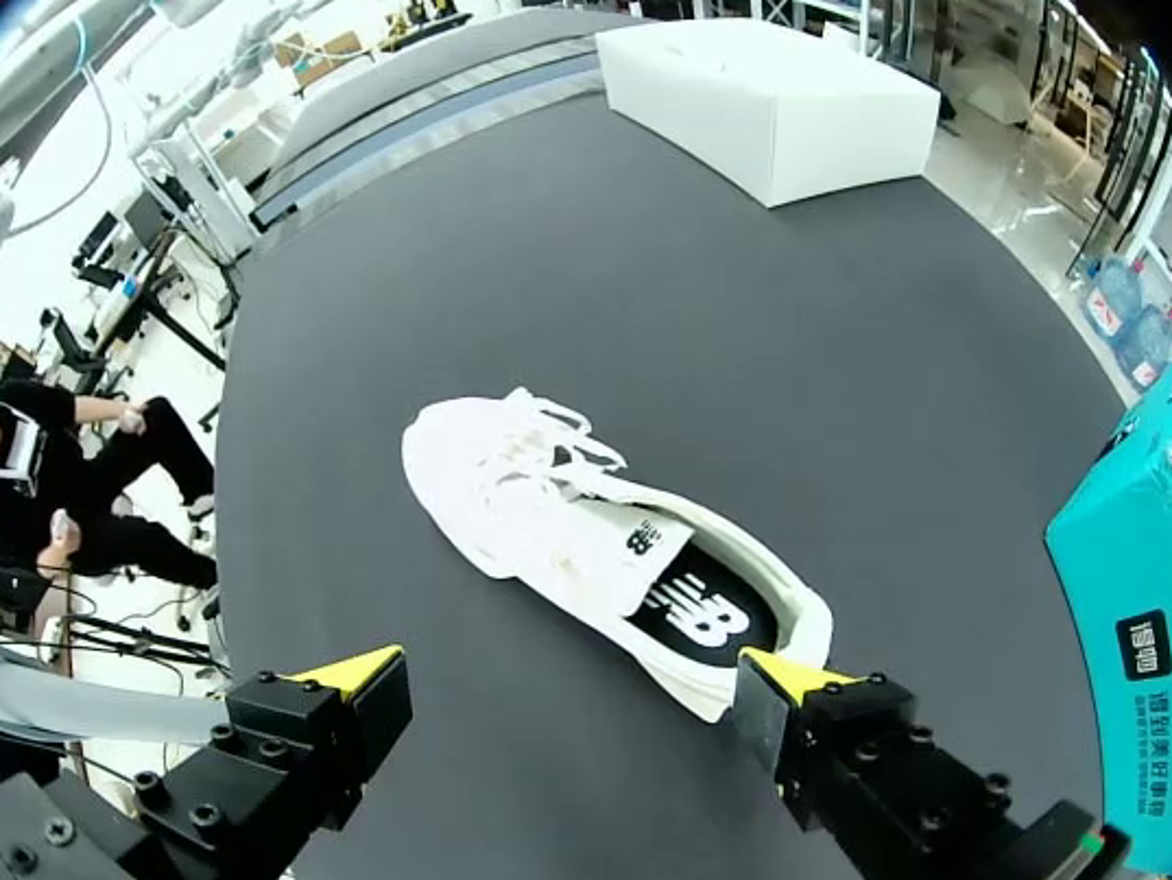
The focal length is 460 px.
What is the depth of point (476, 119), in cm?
62.2
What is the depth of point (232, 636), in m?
0.333
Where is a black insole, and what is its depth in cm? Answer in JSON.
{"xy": [699, 612], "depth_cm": 23.5}
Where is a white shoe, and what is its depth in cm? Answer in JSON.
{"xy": [509, 474], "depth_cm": 24.0}
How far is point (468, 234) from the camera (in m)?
0.457
